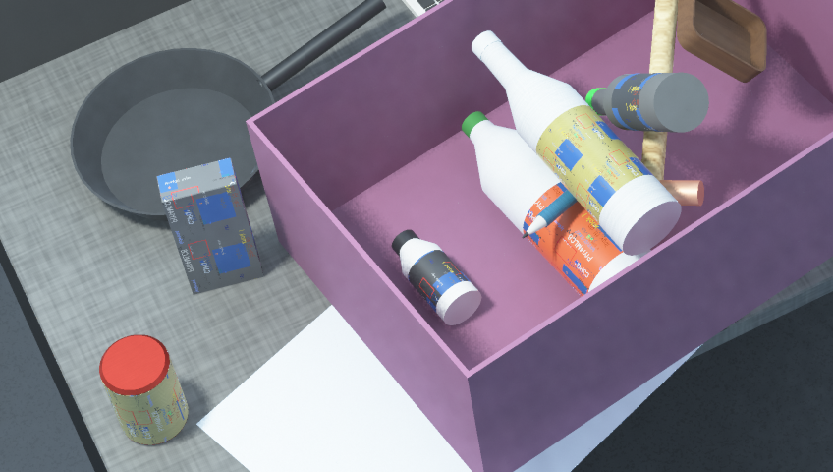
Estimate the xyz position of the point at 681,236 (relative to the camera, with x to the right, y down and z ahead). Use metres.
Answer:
(0.260, 0.000, 2.293)

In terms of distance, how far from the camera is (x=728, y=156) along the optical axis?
8.562 feet

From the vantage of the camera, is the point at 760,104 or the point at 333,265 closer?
the point at 333,265

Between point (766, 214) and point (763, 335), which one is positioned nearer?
point (766, 214)

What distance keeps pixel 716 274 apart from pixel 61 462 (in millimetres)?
1463

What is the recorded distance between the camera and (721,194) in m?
2.582

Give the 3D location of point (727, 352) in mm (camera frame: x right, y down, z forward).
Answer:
(469, 176, 3527)

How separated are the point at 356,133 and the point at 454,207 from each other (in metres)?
0.146

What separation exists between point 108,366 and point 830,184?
2.518 feet

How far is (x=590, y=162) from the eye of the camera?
2.406m

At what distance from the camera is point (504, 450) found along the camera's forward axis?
2.371m

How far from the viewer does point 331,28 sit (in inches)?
106.43

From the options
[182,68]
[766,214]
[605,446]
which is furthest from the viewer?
[605,446]

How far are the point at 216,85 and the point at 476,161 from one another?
1.086ft

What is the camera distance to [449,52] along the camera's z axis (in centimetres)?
255.8

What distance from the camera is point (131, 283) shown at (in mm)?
2605

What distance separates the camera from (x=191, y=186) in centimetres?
245.1
